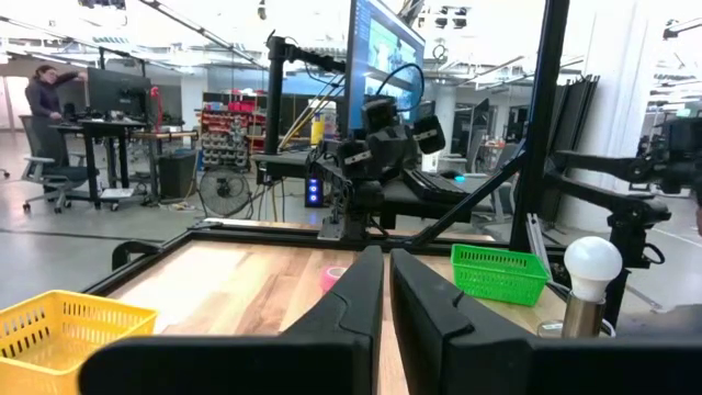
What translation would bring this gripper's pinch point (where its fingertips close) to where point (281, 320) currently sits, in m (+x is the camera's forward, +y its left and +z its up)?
(0.416, 0.118, -0.158)

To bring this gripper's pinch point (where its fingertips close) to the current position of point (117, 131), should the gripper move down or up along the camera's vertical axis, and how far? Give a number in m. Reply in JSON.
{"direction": "up", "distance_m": 0.721}

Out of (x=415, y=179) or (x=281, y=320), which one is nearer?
(x=281, y=320)

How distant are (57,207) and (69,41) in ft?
8.273

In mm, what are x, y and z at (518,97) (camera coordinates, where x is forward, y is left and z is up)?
(4612, -2144, 1360)

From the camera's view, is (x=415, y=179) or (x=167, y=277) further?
(x=415, y=179)

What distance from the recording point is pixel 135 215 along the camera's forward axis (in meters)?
3.465

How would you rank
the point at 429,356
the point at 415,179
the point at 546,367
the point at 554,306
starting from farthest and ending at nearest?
the point at 415,179 → the point at 554,306 → the point at 429,356 → the point at 546,367

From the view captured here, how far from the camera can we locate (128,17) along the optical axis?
14.842 ft

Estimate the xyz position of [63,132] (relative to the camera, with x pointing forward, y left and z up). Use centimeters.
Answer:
(342.5, 283.9, 67.3)

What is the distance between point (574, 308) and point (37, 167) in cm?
449.1

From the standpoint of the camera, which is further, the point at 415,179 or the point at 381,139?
the point at 415,179

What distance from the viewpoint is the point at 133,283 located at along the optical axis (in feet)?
2.002

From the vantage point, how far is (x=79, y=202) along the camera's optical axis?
149.41 inches

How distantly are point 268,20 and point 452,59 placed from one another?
8.009ft

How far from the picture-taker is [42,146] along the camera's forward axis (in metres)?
3.391

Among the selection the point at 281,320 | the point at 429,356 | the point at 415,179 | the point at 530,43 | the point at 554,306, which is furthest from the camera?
the point at 530,43

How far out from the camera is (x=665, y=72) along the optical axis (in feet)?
13.028

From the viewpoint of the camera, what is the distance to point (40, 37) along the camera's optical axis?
14.797 feet

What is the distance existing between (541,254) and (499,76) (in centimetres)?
440.0

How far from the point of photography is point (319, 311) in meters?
0.067

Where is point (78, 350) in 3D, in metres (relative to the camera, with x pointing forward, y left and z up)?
(0.423, 0.332, -0.180)

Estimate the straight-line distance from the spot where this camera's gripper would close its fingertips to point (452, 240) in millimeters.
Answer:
855

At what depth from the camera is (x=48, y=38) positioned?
453.3cm

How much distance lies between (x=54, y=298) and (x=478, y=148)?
440.3 cm

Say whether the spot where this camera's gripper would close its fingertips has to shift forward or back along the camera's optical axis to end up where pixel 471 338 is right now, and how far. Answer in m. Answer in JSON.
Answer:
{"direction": "back", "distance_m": 0.053}

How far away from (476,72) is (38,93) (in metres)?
4.818
